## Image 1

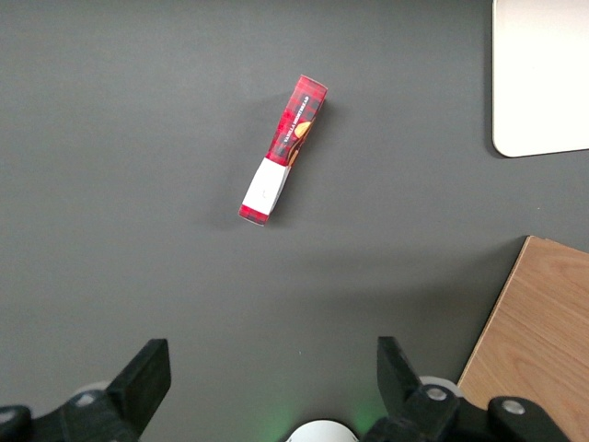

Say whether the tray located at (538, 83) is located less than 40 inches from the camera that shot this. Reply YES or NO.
YES.
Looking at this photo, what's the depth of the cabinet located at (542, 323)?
Approximately 20.5 inches.
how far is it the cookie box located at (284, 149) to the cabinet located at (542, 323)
Approximately 17.8 inches.
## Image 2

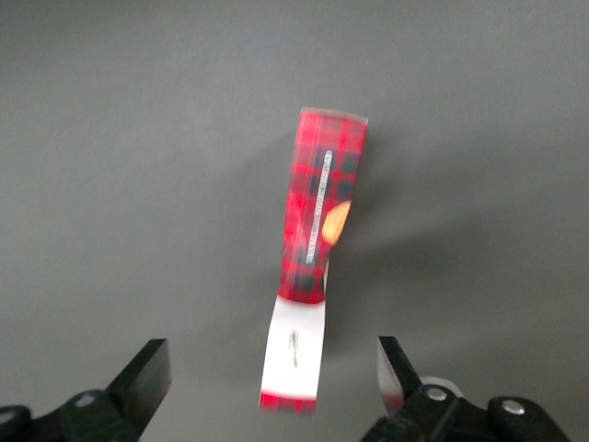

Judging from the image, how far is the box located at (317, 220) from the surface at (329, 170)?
Approximately 1.2 inches.
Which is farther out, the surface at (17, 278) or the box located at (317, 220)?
The surface at (17, 278).
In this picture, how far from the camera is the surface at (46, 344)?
Approximately 14.2 inches.
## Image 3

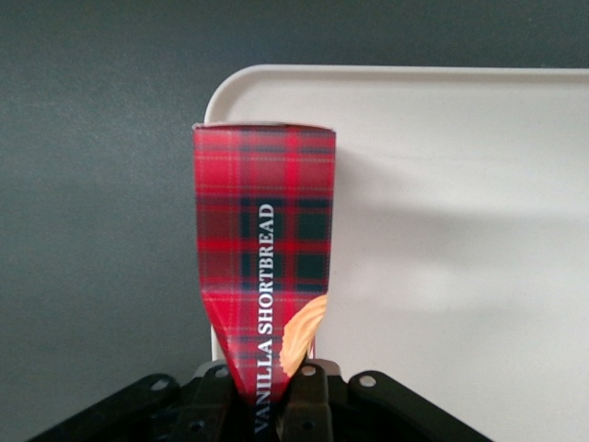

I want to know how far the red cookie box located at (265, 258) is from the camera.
Approximately 4.2 inches.
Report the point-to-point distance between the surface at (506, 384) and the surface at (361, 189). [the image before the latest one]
Approximately 9.5 inches.
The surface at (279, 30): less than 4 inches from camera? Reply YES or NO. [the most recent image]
NO.
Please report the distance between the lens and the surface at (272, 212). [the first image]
Approximately 23.7 inches.
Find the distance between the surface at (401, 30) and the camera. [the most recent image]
Approximately 7.9 inches.
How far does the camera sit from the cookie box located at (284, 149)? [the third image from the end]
Approximately 19.1 inches.
